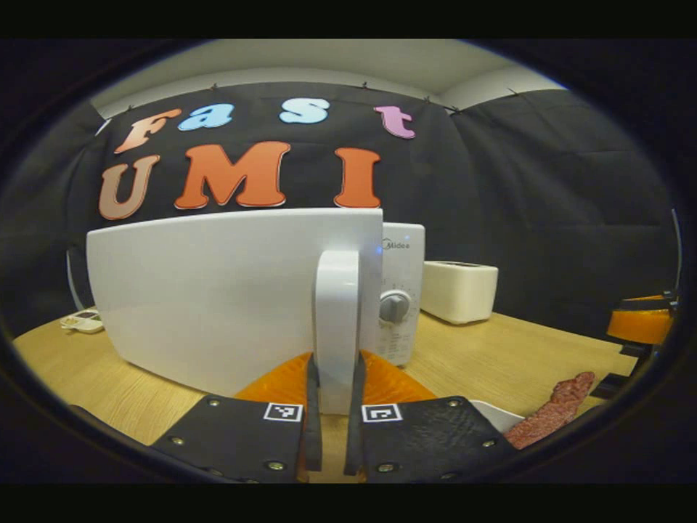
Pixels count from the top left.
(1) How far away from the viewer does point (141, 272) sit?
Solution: 131mm
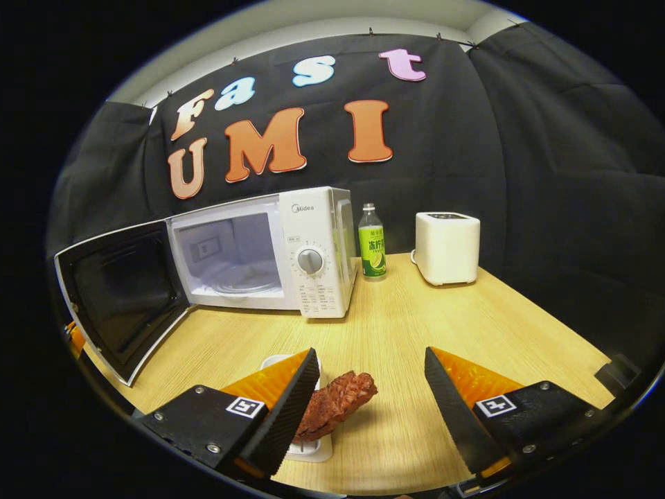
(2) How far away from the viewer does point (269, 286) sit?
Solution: 457mm
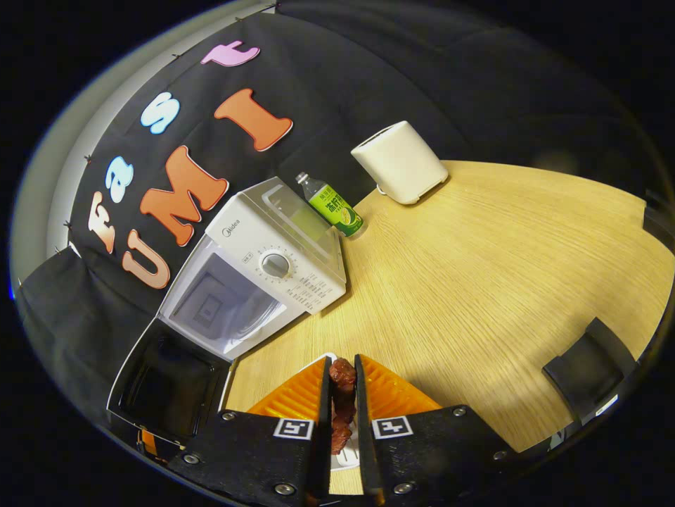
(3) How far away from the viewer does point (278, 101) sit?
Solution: 566mm
